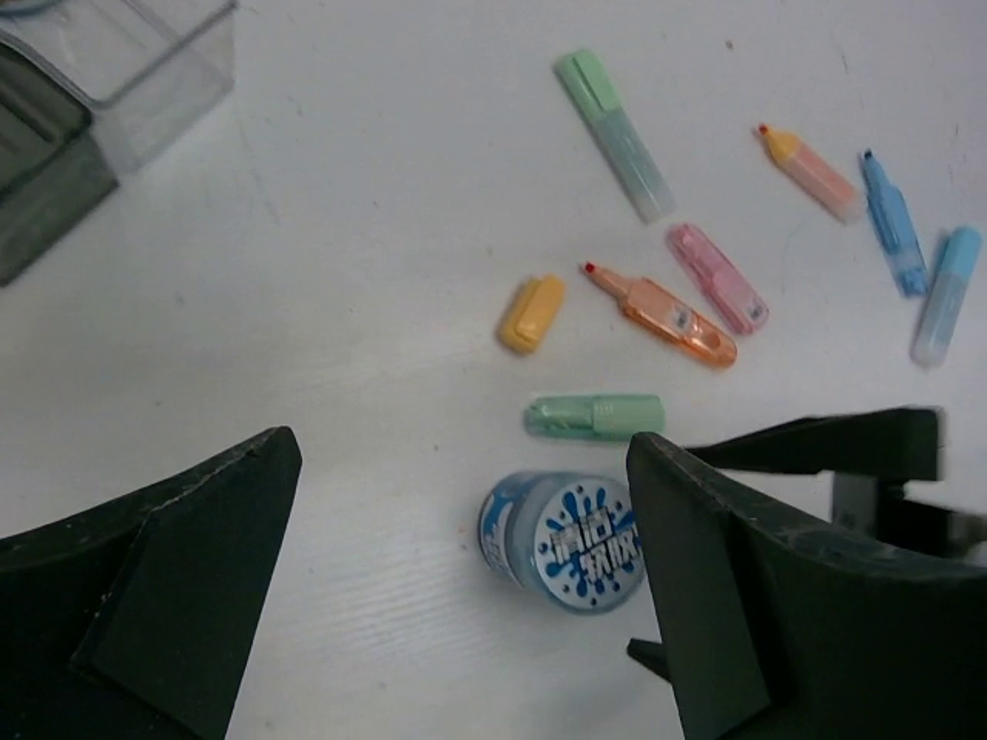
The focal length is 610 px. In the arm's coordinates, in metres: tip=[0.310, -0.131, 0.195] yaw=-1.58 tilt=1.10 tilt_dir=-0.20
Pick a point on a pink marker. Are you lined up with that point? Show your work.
Pink marker: at (707, 265)
Spot straight below the gripper: (354, 466)
Error right in the picture ≈ 0.215 m
Error up in the picture ≈ 0.130 m
Picture right, in the arm's axes = (cos(yaw), sin(yaw)) = (cos(-1.58), sin(-1.58)) = (-0.009, -1.000)
Picture up, in the arm's axes = (-sin(yaw), cos(yaw)) = (1.000, -0.009)
Move = error right * picture right + error up * picture up = 0.215 * (-0.009, -1.000) + 0.130 * (1.000, -0.009) = (0.128, -0.216) m
Target = tip + move = (0.310, -0.131) + (0.128, -0.216) = (0.438, -0.347) m
Length of the move = sqrt(0.128^2 + (-0.216)^2) = 0.251 m
Lined up (within 0.02 m)? 0.251 >= 0.02, so no
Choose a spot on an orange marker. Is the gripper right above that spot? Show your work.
Orange marker: at (650, 304)
Spot straight below the gripper: (354, 466)
Error right in the picture ≈ 0.171 m
Error up in the picture ≈ 0.100 m
Picture right, in the arm's axes = (cos(yaw), sin(yaw)) = (cos(-1.58), sin(-1.58)) = (-0.009, -1.000)
Picture up, in the arm's axes = (-sin(yaw), cos(yaw)) = (1.000, -0.009)
Move = error right * picture right + error up * picture up = 0.171 * (-0.009, -1.000) + 0.100 * (1.000, -0.009) = (0.098, -0.172) m
Target = tip + move = (0.310, -0.131) + (0.098, -0.172) = (0.408, -0.303) m
Length of the move = sqrt(0.098^2 + (-0.172)^2) = 0.198 m
Lined up (within 0.02 m)? 0.198 >= 0.02, so no
